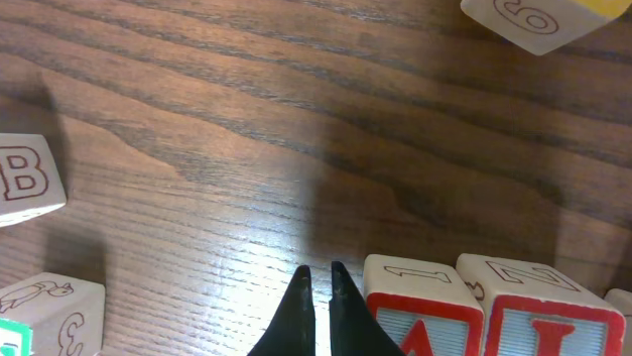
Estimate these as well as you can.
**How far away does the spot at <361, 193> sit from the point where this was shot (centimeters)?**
11.2 centimeters from the camera.

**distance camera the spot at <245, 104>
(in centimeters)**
Roughly 11.5 centimeters.

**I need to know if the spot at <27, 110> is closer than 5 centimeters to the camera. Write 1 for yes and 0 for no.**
0

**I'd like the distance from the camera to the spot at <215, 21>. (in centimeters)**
The spot at <215, 21> sits about 11.4 centimeters away.

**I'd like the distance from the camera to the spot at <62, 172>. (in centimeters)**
About 12.9 centimeters.

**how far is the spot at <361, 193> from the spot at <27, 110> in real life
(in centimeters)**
They're about 13.6 centimeters apart.

